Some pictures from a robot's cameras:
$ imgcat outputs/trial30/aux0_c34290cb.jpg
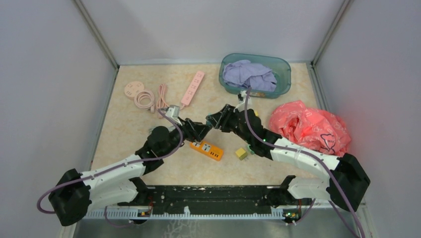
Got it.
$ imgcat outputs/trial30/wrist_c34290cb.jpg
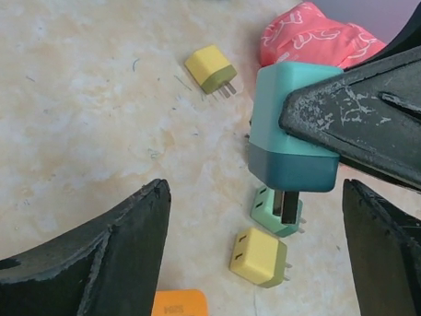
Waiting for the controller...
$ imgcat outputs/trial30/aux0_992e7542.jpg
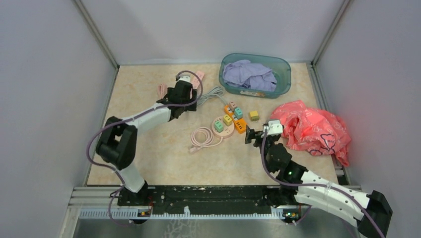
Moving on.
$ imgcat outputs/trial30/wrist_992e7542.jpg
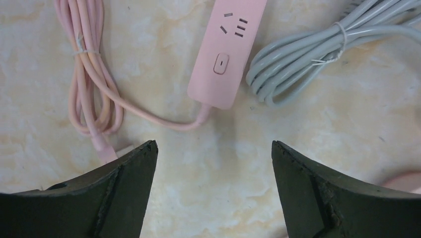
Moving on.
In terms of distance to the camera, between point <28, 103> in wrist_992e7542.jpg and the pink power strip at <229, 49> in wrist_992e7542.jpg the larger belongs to point <28, 103> in wrist_992e7542.jpg.
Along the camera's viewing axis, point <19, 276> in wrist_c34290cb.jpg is seven centimetres out.
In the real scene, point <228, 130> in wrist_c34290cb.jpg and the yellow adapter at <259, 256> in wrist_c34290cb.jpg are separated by fifteen centimetres, point to point.
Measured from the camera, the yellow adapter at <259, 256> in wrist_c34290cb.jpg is thirty-six centimetres away.
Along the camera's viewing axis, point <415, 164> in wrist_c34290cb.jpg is thirteen centimetres out.
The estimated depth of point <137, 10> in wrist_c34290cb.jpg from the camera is forty-four centimetres.
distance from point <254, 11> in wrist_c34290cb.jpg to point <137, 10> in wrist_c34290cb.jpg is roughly twenty-one centimetres
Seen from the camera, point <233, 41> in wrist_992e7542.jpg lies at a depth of nineteen centimetres.
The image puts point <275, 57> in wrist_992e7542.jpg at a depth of seventeen centimetres.
